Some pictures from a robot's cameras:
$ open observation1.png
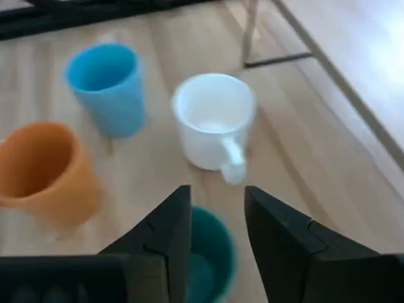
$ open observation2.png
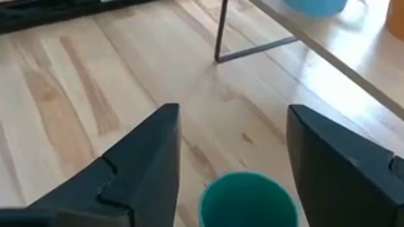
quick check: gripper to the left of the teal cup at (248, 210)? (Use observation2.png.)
yep
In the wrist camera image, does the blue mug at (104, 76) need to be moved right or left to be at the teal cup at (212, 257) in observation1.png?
right
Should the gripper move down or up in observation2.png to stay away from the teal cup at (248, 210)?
up
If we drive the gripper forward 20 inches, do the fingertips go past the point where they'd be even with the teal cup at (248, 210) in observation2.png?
yep
